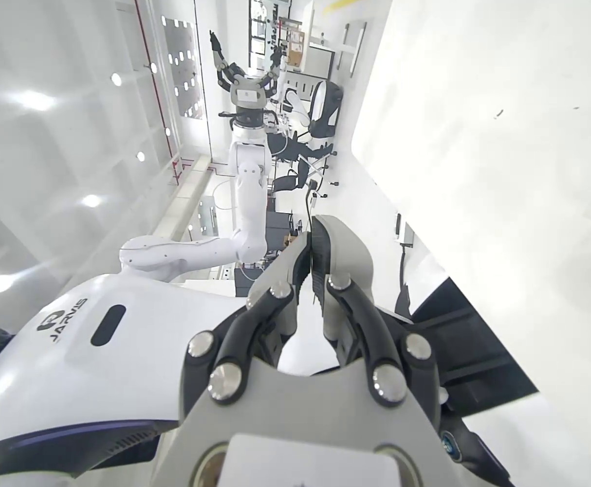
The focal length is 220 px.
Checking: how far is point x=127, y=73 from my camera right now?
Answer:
roughly 15.3 ft
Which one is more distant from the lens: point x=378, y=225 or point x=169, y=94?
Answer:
point x=169, y=94
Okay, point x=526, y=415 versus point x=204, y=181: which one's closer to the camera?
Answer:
point x=526, y=415
